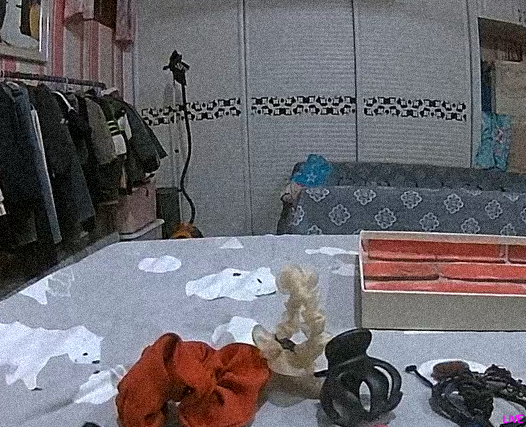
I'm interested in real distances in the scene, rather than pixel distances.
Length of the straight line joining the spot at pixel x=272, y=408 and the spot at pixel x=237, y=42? 3.67 m
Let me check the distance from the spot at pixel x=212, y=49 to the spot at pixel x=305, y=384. 3.69 m
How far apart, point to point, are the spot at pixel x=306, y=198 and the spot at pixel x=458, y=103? 2.48 m
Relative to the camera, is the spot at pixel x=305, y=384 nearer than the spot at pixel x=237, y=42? yes
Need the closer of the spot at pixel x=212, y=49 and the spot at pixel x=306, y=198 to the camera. the spot at pixel x=306, y=198
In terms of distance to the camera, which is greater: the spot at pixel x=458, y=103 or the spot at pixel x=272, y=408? the spot at pixel x=458, y=103
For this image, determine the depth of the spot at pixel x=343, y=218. 1.63 m
